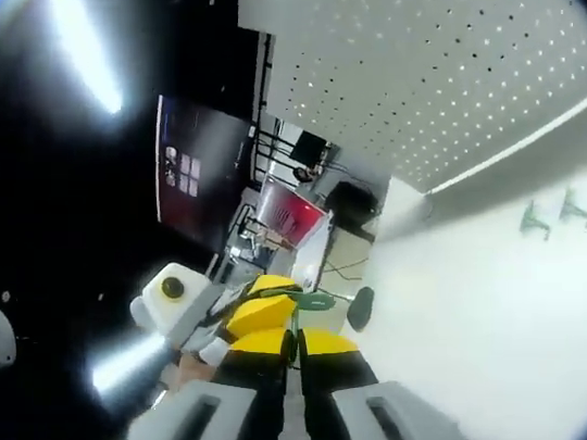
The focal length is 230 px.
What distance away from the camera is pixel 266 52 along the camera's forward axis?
3163 mm

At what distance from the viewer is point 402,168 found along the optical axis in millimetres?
396

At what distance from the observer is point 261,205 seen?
36.21 inches

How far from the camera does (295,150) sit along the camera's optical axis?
2.96 m

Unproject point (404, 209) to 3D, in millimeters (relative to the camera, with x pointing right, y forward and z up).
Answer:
(271, 514, 26)

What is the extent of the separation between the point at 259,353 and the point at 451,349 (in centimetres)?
28.1

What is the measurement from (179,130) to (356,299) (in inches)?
27.59

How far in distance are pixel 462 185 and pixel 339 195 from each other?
234.8cm

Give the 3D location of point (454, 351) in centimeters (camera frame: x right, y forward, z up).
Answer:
(20.6, 20.3, -16.7)

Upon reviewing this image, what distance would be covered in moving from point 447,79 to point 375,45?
9.8cm

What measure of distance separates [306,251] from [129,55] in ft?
7.55

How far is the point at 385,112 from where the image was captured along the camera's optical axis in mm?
297

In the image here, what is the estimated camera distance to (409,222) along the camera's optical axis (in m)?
0.47

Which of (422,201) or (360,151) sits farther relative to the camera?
(422,201)

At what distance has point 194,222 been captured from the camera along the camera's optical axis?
877 mm

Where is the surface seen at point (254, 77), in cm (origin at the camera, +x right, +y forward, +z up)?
(-72.2, 371.2, 269.7)

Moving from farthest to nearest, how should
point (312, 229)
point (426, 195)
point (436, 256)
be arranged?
point (312, 229) → point (426, 195) → point (436, 256)

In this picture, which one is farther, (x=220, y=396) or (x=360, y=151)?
(x=360, y=151)

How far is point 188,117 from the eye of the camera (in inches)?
23.28

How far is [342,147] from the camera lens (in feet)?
1.38

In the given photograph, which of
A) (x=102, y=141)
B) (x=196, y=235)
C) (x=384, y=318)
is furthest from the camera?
(x=102, y=141)

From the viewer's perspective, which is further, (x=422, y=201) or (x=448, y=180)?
(x=422, y=201)

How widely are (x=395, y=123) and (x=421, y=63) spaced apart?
0.12 meters
